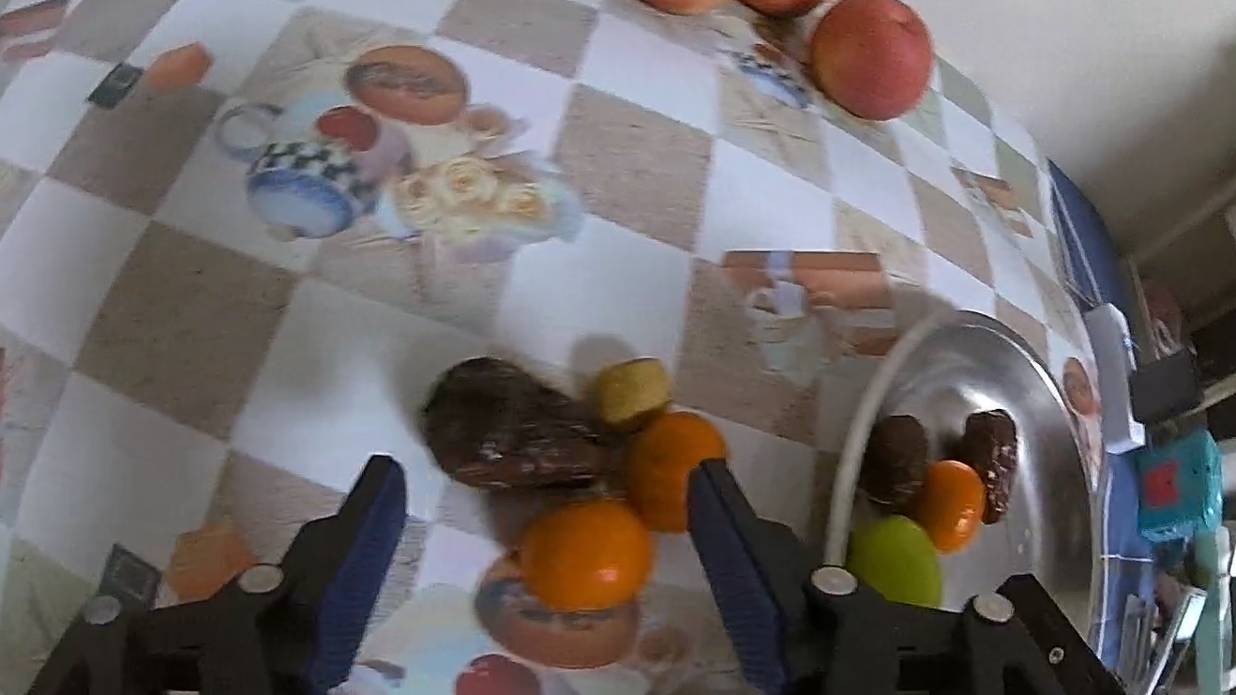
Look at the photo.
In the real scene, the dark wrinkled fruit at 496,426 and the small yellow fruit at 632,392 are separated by 4.9cm, point to point.
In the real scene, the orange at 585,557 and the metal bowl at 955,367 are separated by 20.8cm, point to point.
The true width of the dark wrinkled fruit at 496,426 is 3.2cm.
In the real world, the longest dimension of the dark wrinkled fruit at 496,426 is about 4.5cm.
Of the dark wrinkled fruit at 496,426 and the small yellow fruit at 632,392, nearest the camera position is the dark wrinkled fruit.
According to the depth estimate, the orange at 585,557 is 13.9cm from the camera.
